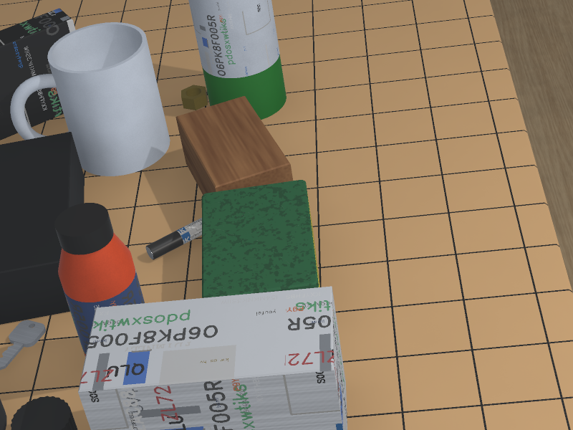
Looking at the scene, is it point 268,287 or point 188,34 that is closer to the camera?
point 268,287

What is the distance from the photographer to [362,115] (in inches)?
35.02

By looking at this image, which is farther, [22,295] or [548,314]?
[22,295]

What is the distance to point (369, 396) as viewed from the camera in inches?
26.05

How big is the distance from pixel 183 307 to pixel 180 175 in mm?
243

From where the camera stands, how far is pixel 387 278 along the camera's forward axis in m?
0.74

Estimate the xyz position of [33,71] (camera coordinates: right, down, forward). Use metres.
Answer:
(-0.195, -0.111, 0.915)

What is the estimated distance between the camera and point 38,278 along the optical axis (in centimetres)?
73.4

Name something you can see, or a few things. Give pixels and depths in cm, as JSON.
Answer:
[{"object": "block", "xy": [230, 147], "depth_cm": 80.1}, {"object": "sponge", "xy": [258, 240], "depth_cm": 72.1}]

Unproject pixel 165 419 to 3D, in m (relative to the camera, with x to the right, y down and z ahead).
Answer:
(-0.062, 0.104, 0.601)

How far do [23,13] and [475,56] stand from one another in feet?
1.42

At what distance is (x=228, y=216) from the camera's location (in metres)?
0.74

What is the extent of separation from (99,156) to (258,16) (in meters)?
0.15

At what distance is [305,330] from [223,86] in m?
0.33

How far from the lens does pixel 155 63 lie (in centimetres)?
99.4

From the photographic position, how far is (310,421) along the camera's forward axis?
1.972ft

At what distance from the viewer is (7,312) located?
0.75 metres

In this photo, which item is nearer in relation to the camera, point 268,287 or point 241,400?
point 241,400
